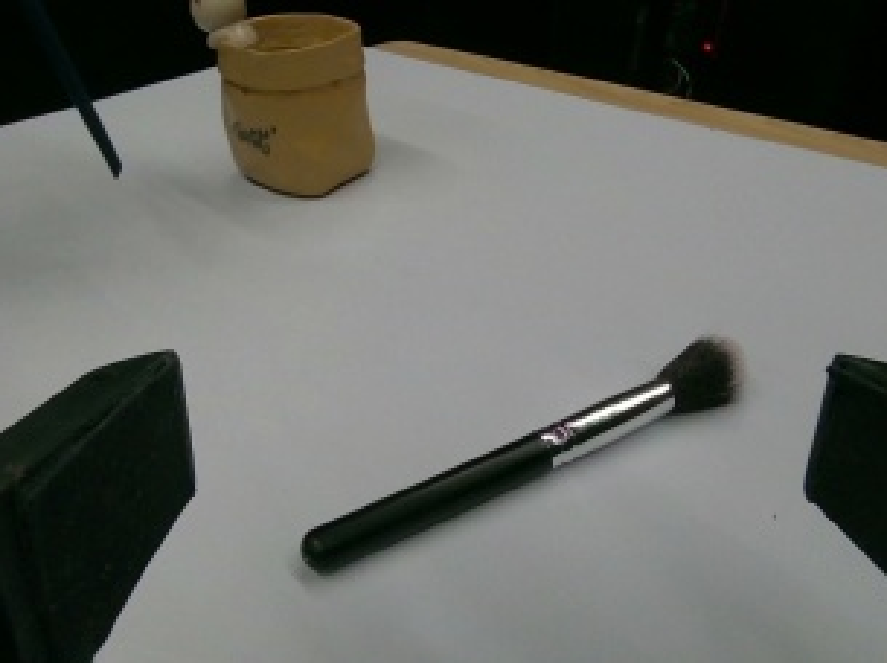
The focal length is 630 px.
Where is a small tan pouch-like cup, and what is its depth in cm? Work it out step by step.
Pixel: (298, 126)
Endpoints: (226, 112), (365, 96)
Size in the image = √((365 - 226)² + (112 - 96)²) = 140 px
Actual size ≈ 7.3 cm
Depth = focal length × actual size / size in the image = 630 × 7.3 / 140 = 32.9 cm
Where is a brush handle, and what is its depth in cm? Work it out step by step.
Pixel: (440, 498)
Endpoints: (307, 557), (551, 448)
Size in the image = √((551 - 307)² + (557 - 448)²) = 267 px
Actual size ≈ 7.4 cm
Depth = focal length × actual size / size in the image = 630 × 7.4 / 267 = 17.5 cm
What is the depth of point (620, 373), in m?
0.224
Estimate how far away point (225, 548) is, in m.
0.177
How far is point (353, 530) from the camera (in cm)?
16.6
